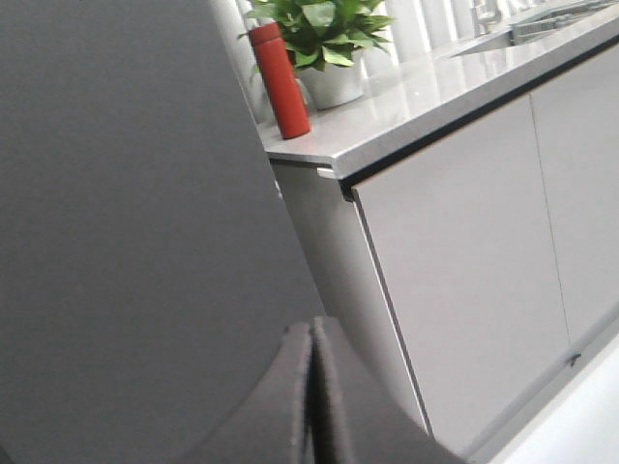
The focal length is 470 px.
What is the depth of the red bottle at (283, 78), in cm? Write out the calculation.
Actual span: about 7.4 cm
Opposite edges: (265, 85), (294, 75)
Apparent span = sqrt((294 - 265)^2 + (85 - 75)^2) = 31 px
Depth = focal length * actual span / apparent span = 470 * 7.4 / 31 = 112.2 cm
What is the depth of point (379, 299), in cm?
95.9
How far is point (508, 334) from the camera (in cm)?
117.1
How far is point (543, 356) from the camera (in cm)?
125.0
